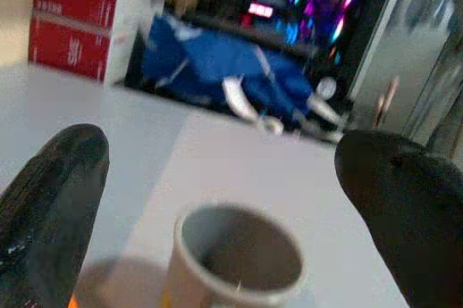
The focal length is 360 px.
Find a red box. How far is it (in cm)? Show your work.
Location: (73, 48)
Edge pixels: (30, 37), (106, 57)
Apparent size = √((106 − 30)² + (57 − 37)²) = 79 px
Physical size ≈ 14.8 cm
Distance = focal length × physical size / apparent size = 360 × 14.8 / 79 = 67.4 cm
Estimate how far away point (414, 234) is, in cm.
7.2
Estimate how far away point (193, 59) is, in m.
0.705
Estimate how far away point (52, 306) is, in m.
0.066
